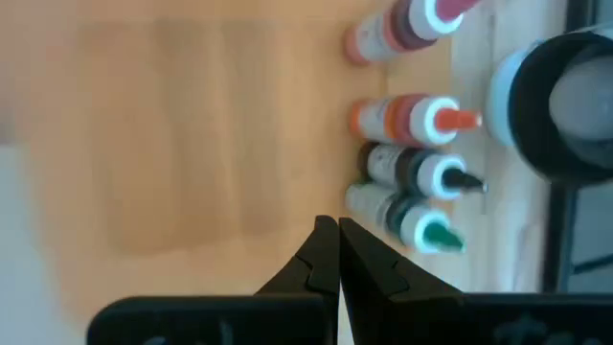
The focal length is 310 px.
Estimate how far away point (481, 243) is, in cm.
34.3
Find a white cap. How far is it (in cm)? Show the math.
Pixel: (437, 163)
Endpoints: (442, 154), (442, 199)
Size in pixels = 199 - 154 = 45 px
Real size: about 2.8 cm
Depth = focal length * real size / size in pixels = 310 * 2.8 / 45 = 19.3 cm
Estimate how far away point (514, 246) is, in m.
0.362
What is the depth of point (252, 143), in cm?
24.5
